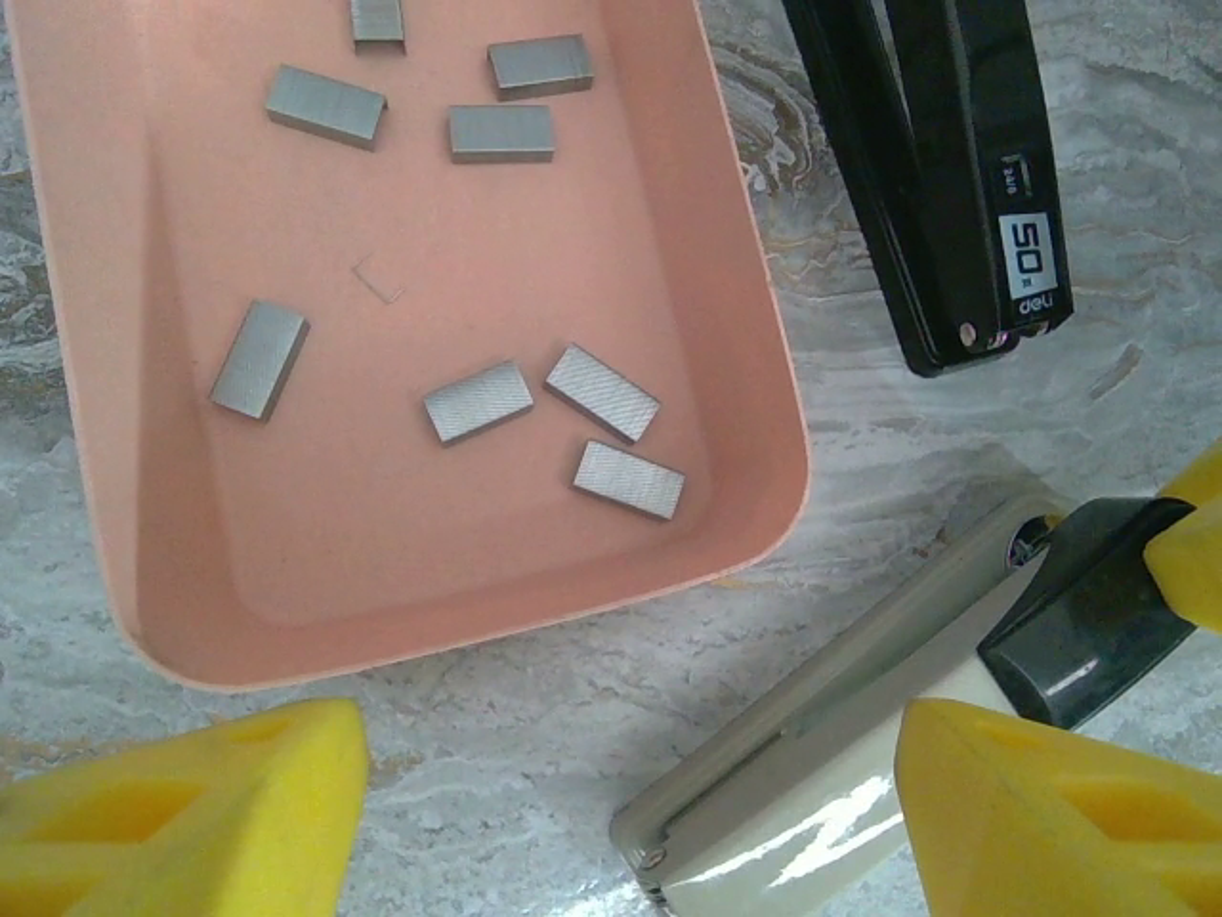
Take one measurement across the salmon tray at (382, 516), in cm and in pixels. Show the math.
True size ≈ 13.1 cm
Opposite edges: (63, 355), (759, 241)
Size in pixels = √((759 − 63)² + (355 − 241)²) = 705 px
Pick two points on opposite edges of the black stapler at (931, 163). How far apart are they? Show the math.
True size ≈ 5.1 cm
Opposite edges: (847, 192), (1049, 125)
Size in pixels = √((1049 − 847)² + (192 − 125)²) = 213 px
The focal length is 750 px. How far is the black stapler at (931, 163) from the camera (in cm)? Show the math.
Distance = focal length × true size / size in pixels = 750 × 5.1 / 213 = 18.0 cm
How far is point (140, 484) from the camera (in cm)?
14.0
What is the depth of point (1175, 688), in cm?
21.0
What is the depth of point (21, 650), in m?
0.159
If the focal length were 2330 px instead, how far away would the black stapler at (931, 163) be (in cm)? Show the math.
Distance = focal length × true size / size in pixels = 2330 × 5.1 / 213 = 55.8 cm
